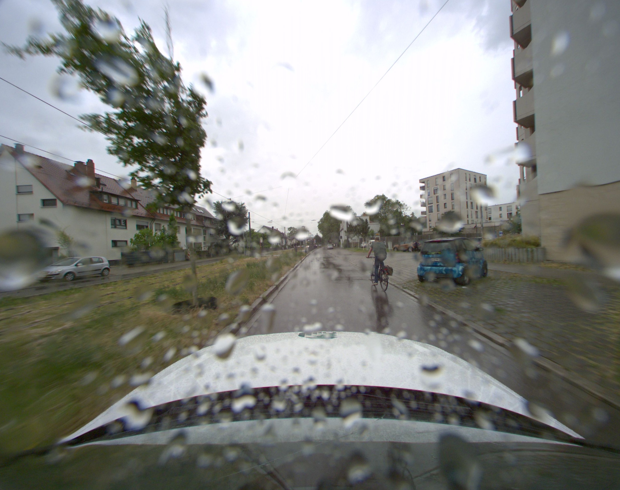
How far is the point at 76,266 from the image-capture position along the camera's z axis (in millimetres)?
14843

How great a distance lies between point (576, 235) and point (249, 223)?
53349 mm

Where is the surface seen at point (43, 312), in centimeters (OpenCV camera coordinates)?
(-770, 194, 660)

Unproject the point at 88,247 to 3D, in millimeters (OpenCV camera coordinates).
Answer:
(-24177, 356, 24867)

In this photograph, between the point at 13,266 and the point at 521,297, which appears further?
the point at 13,266

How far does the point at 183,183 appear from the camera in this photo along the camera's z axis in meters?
4.65

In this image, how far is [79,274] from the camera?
14984 mm

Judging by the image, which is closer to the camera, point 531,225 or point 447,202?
point 531,225

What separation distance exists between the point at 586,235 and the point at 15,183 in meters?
42.8

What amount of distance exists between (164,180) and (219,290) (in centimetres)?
373

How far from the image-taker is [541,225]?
35.6ft

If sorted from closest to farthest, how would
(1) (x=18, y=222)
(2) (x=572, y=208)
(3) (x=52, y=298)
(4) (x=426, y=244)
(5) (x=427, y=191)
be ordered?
(4) (x=426, y=244), (3) (x=52, y=298), (2) (x=572, y=208), (1) (x=18, y=222), (5) (x=427, y=191)

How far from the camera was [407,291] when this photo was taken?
706 centimetres

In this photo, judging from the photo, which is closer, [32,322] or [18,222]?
[32,322]

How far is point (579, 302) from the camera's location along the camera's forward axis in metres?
4.89

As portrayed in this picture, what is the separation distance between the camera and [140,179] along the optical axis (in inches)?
184

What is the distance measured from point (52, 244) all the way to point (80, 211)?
392 cm

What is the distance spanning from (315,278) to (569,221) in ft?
37.1

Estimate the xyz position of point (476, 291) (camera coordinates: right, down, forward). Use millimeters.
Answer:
(4525, 1309, 6471)

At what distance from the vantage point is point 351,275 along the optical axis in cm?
1088

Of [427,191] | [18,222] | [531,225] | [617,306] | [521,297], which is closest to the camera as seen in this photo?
[617,306]

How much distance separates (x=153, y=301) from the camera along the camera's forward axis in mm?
6970

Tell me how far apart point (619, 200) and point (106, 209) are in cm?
3979
